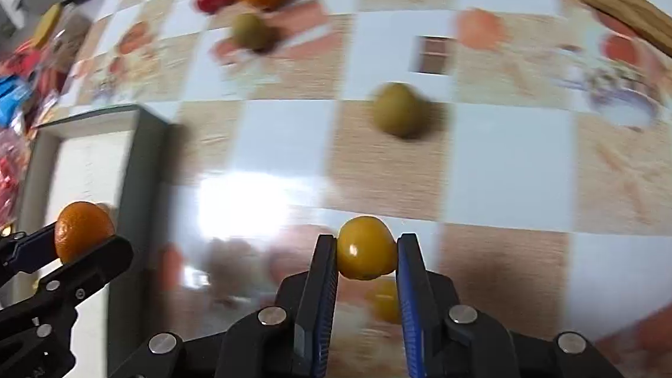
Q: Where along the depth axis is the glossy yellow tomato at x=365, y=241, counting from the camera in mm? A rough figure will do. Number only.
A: 110
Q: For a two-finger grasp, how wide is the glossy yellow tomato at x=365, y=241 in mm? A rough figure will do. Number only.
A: 19
